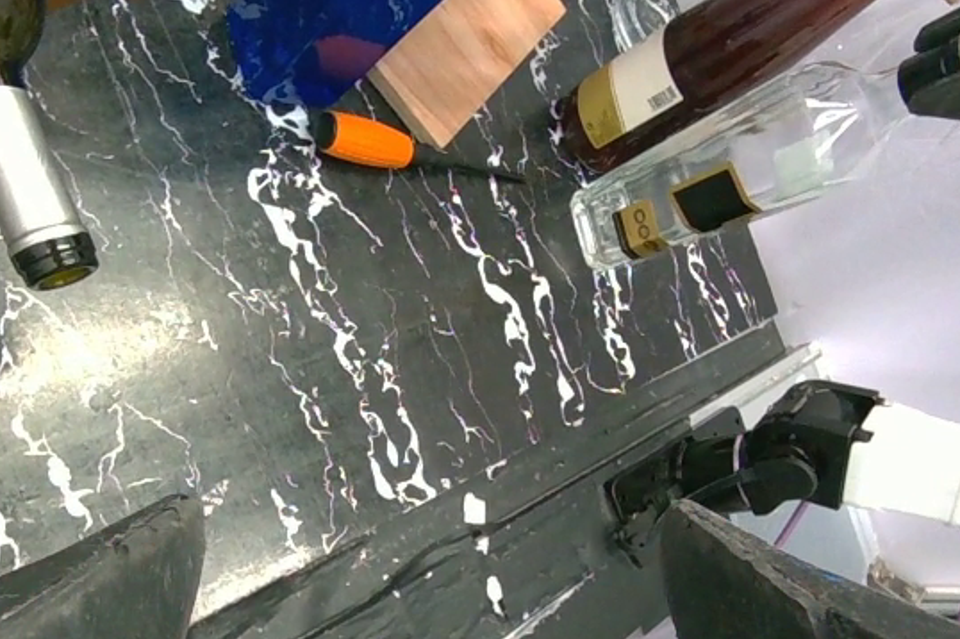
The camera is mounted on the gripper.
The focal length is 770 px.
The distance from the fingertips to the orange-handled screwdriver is 0.363 meters.
